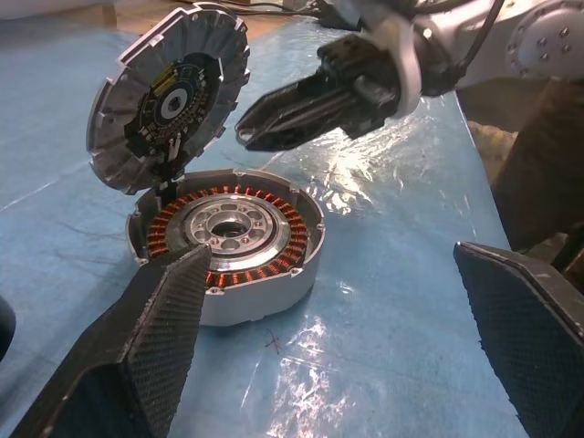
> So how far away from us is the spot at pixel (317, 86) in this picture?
23.3 centimeters
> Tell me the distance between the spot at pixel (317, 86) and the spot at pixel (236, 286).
14.9 centimeters
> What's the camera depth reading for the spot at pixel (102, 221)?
21.5 centimeters
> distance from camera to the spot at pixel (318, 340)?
16.6 centimeters
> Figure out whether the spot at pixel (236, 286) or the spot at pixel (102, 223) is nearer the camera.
the spot at pixel (236, 286)
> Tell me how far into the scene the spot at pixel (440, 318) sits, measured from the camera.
18.5 centimeters
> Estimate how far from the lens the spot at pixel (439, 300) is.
19.4 centimeters
